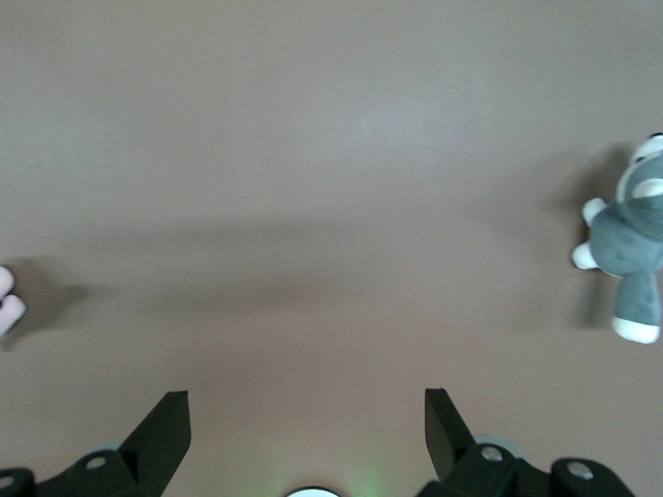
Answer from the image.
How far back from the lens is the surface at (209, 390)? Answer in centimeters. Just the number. 68.3
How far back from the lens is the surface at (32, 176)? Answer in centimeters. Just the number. 60.8
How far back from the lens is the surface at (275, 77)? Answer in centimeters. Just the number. 57.8
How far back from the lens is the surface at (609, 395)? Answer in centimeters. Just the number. 68.3
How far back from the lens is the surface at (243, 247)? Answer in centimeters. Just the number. 63.1
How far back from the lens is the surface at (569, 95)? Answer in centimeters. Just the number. 58.2
